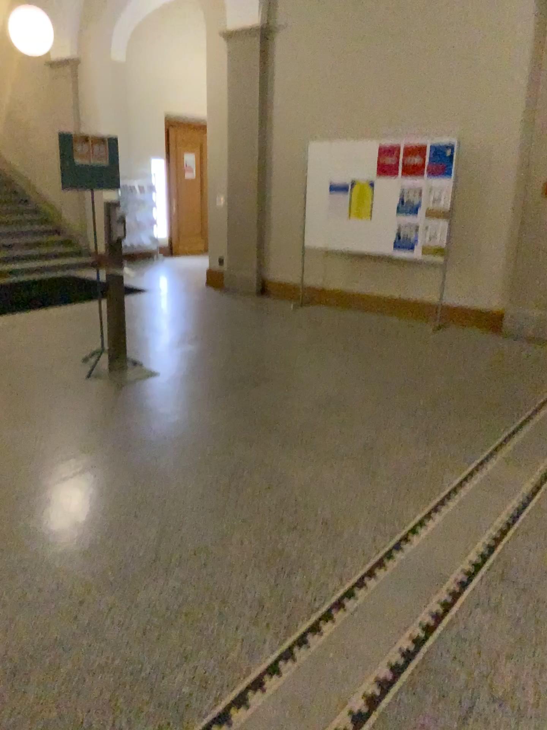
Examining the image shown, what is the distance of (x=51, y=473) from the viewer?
3.29 metres

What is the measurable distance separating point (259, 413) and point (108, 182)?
2.15m

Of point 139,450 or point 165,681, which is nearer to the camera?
point 165,681

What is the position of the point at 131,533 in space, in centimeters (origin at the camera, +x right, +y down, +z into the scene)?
(-64, 80, 275)

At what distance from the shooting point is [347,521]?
2.92 m

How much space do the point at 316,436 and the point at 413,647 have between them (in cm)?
186

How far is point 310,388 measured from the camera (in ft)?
15.7

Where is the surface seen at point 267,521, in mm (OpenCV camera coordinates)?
(-22, 784, 2893)

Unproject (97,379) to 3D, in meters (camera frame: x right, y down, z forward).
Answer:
(-1.39, 0.18, 4.82)

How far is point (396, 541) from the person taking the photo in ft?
9.06

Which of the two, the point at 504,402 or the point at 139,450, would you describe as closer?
the point at 139,450

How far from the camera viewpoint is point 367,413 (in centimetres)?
431

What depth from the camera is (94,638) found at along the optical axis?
211 cm

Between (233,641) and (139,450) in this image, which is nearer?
(233,641)

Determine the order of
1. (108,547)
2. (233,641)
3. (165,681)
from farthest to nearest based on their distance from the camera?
(108,547), (233,641), (165,681)

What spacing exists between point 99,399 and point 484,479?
2.67 metres

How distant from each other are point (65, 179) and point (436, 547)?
368 centimetres

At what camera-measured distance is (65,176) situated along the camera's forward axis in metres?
4.59

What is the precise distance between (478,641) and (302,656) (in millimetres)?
643

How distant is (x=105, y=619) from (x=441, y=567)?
54.2 inches

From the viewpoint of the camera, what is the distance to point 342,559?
103 inches

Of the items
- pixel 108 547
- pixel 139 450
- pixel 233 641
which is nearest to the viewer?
pixel 233 641

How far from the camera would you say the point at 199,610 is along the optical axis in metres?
2.27
